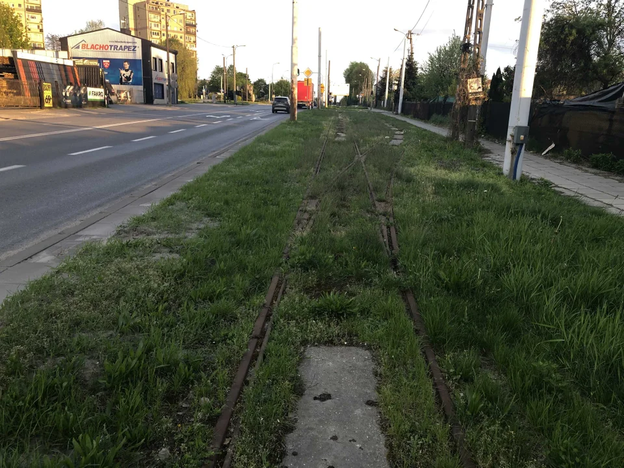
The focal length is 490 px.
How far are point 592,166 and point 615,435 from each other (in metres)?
12.2

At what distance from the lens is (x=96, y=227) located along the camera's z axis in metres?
5.91

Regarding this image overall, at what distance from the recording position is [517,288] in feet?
13.1

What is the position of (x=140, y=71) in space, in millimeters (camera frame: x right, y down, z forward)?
(-21904, -20662, 61906)

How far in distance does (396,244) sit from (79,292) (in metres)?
3.25

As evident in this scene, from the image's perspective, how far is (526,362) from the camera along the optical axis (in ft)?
9.56

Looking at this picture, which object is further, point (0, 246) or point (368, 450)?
point (0, 246)

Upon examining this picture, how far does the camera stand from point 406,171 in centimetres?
1042

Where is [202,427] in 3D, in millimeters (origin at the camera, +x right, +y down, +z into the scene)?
(-538, 951, 2389)

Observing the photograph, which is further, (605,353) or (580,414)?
(605,353)

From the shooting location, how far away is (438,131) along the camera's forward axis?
2525cm

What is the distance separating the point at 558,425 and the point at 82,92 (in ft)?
128

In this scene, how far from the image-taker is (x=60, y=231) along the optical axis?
577 cm

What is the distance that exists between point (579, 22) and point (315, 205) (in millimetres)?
18674

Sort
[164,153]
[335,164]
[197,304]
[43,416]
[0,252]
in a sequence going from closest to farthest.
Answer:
1. [43,416]
2. [197,304]
3. [0,252]
4. [335,164]
5. [164,153]

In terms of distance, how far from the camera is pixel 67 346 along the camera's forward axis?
9.84 feet

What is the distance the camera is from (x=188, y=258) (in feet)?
14.9

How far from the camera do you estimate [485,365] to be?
3.05 m

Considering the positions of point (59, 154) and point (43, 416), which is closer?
point (43, 416)

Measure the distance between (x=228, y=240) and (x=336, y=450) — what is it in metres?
3.13

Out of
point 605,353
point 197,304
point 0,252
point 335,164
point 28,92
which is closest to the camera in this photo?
point 605,353

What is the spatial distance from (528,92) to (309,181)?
181 inches

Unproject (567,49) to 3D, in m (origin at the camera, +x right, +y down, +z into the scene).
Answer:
(10.80, -7.83, 20.58)
